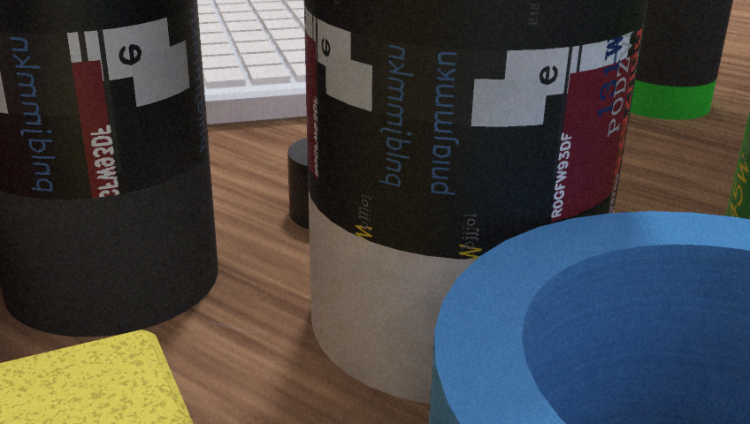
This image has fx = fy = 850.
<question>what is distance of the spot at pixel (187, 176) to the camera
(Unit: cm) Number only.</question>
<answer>21.8</answer>
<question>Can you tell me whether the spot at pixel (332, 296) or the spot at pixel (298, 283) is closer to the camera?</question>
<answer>spot at pixel (332, 296)</answer>
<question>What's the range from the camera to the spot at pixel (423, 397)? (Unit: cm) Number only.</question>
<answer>19.9</answer>
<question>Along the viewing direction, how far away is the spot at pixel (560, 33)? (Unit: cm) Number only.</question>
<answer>16.0</answer>
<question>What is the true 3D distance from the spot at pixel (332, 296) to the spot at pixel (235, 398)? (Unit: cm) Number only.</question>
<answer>3.3</answer>
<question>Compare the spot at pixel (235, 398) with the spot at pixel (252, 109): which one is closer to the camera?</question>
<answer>spot at pixel (235, 398)</answer>
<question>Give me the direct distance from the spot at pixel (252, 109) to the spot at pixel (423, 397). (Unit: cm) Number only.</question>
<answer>18.6</answer>
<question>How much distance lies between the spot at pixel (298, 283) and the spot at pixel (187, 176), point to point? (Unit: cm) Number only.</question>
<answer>4.8</answer>
